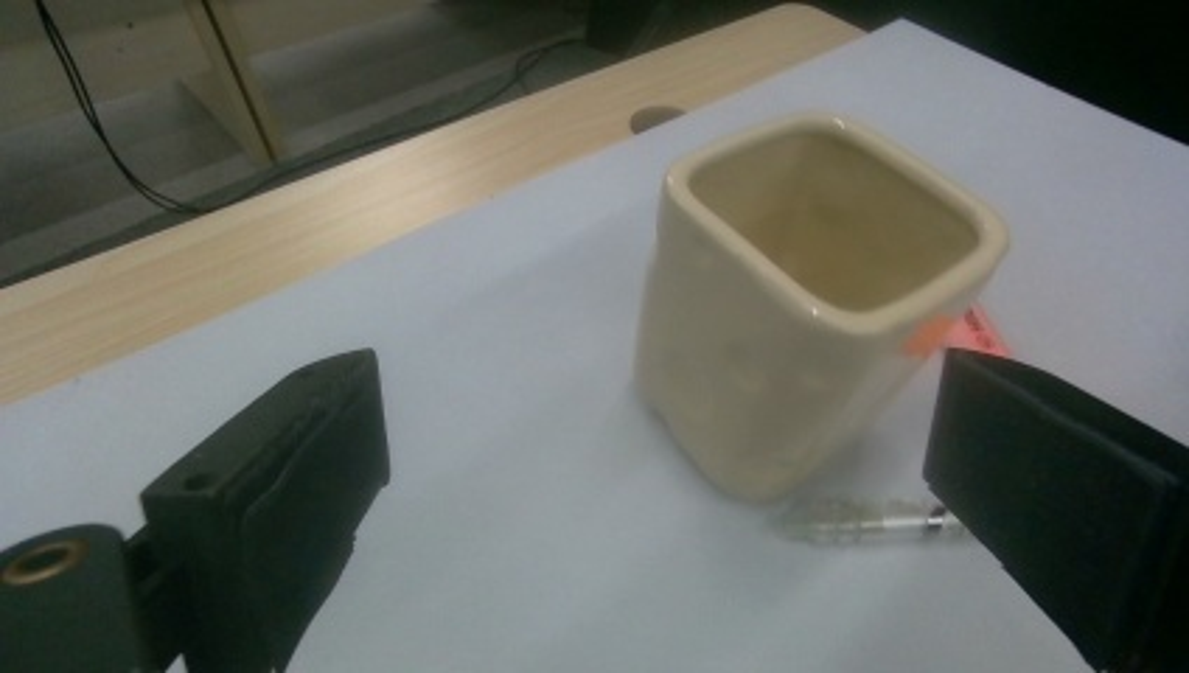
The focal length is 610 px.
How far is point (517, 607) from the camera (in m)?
0.204
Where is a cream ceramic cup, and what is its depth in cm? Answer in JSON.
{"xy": [831, 250], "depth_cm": 22.8}
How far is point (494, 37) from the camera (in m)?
1.818
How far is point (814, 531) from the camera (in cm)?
22.4
